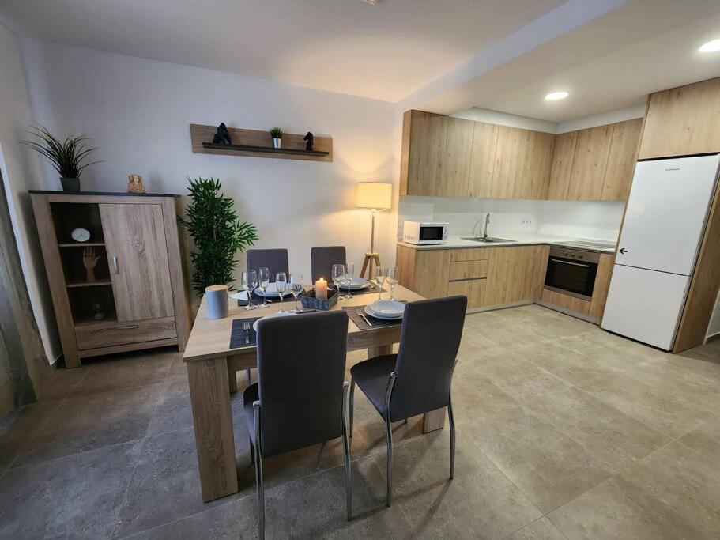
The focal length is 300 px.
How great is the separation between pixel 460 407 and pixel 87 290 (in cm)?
345

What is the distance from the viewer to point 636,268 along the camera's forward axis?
3119 mm

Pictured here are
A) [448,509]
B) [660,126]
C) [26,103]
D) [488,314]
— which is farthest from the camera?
[488,314]

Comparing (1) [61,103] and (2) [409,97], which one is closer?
(1) [61,103]

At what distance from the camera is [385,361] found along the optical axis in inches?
71.2

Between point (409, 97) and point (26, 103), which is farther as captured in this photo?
point (409, 97)

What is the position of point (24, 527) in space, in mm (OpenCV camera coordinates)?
(-1468, 1129, 1301)

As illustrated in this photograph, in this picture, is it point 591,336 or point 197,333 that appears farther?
point 591,336

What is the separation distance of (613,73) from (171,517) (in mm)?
4375

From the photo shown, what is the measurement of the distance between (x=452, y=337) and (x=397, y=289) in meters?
0.82

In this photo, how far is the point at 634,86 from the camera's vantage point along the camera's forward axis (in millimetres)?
2854

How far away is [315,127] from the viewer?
3.35 metres

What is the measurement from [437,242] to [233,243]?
7.66ft

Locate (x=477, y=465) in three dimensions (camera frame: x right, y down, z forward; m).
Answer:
(0.67, 1.11, 1.68)

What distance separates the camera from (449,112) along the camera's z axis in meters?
3.47

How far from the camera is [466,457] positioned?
1738 mm

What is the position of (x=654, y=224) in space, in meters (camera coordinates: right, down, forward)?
(2.92, -0.45, 2.95)

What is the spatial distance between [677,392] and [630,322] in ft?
3.38

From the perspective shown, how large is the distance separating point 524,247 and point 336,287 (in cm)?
312

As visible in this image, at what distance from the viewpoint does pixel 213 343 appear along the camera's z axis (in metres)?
1.34

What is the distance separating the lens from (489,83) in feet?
8.53

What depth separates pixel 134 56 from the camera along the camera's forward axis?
265 centimetres

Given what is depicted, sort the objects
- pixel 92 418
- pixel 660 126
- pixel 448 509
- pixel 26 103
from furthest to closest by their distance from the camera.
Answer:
pixel 660 126 > pixel 26 103 > pixel 92 418 > pixel 448 509
